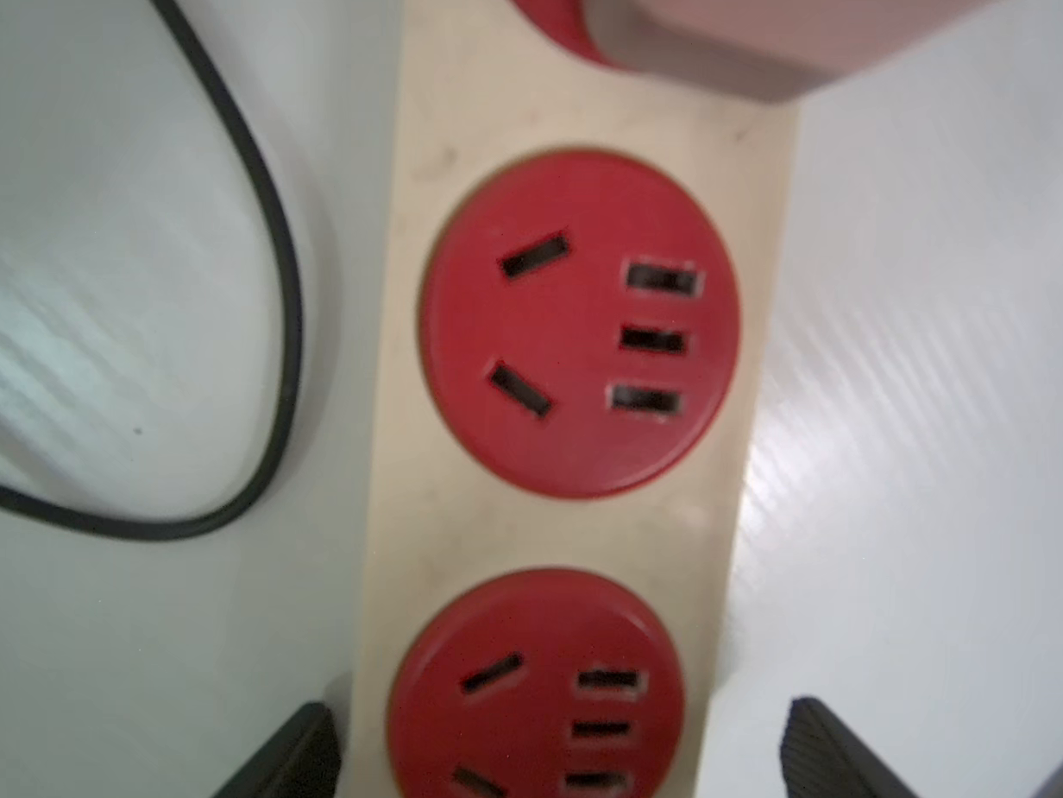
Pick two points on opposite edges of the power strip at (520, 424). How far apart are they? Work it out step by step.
Actual size ≈ 5.0 cm
Endpoints: (375, 414), (747, 442)
Size in the image = √((747 − 375)² + (442 − 414)²) = 373 px
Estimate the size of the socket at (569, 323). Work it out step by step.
Actual size ≈ 4.1 cm
Endpoints: (420, 323), (739, 323)
Size in the image = 739 − 420 = 319 px
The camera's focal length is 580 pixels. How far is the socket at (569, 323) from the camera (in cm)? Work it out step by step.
Depth = focal length × actual size / size in the image = 580 × 4.1 / 319 = 7.5 cm
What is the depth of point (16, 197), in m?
0.08
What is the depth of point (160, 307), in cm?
8.1
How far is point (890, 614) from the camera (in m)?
0.11
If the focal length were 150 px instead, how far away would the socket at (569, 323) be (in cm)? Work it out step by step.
Depth = focal length × actual size / size in the image = 150 × 4.1 / 319 = 1.9 cm
